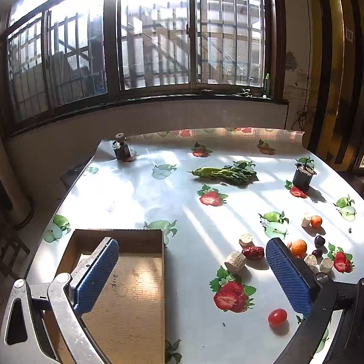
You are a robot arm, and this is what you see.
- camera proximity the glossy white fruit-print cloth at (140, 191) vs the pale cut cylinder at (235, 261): The pale cut cylinder
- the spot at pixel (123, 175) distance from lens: 57.7 cm
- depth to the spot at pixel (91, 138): 129.3 cm
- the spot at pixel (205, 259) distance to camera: 31.6 cm
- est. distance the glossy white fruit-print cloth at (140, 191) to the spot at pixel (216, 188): 21.2 cm
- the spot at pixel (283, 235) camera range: 34.3 cm
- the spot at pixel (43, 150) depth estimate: 129.2 cm
